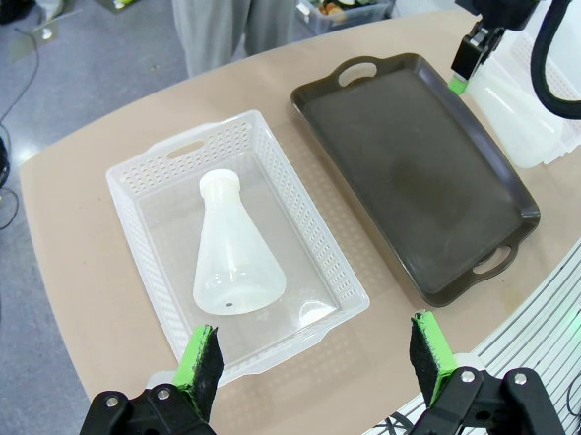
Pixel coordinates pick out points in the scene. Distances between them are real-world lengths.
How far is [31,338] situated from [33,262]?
1.067ft

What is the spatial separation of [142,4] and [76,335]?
7.074 ft

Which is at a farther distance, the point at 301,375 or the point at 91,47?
the point at 91,47

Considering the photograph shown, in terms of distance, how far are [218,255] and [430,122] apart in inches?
16.75

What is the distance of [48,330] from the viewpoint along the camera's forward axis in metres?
1.17

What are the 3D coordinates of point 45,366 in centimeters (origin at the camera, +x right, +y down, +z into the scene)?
(-99.4, 59.0, 111.3)

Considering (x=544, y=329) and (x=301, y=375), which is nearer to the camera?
(x=301, y=375)

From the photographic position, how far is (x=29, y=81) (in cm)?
158.7

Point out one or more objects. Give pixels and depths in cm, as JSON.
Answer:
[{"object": "flask", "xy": [231, 259], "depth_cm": 36.5}]

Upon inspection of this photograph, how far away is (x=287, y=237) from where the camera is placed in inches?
18.69

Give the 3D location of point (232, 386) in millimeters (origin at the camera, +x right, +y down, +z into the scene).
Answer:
(-72, 206, 401)

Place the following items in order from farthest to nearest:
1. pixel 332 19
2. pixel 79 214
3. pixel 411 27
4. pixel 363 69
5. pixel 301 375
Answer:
pixel 332 19 > pixel 411 27 > pixel 363 69 > pixel 79 214 > pixel 301 375

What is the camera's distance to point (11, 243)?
1269 mm

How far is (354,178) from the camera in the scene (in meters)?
0.51

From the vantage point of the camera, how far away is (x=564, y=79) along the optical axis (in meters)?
0.59

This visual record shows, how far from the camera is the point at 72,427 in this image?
104.2 cm

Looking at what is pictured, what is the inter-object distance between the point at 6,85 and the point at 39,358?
161.7 centimetres

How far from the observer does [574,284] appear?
64.0 centimetres
